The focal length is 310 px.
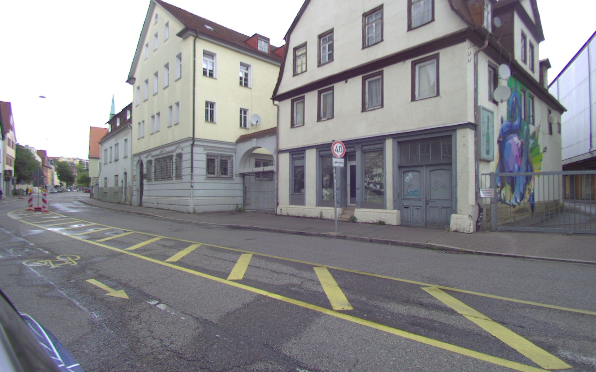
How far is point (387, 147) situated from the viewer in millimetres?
12704

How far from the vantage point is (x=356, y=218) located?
44.4 feet

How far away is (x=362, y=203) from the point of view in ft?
44.6

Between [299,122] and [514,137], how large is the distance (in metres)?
10.1

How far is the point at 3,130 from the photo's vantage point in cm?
4488

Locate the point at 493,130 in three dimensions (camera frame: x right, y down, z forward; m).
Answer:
(7.51, -1.97, 11.61)

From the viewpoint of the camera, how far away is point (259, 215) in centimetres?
1752

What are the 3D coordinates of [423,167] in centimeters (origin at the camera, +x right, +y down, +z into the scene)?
(495, -66, 1182)

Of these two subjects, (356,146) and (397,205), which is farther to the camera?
(356,146)

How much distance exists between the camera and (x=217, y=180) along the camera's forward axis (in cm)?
2018

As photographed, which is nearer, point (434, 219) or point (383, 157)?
point (434, 219)

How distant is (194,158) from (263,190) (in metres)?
5.63

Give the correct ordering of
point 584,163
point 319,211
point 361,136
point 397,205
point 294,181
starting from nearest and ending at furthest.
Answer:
point 397,205 → point 361,136 → point 319,211 → point 294,181 → point 584,163

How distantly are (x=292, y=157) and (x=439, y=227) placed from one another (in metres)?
8.28

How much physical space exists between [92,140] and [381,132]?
5949 centimetres

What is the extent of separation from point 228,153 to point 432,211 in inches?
535

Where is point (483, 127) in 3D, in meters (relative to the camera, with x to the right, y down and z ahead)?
(6.75, -1.98, 11.01)

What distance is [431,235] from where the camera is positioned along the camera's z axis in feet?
32.6

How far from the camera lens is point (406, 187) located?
1240 centimetres

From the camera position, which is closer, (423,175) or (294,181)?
(423,175)

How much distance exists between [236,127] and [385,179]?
1177 cm

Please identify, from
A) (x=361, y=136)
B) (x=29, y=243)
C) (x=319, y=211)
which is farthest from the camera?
(x=319, y=211)

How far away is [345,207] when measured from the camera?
14.7m
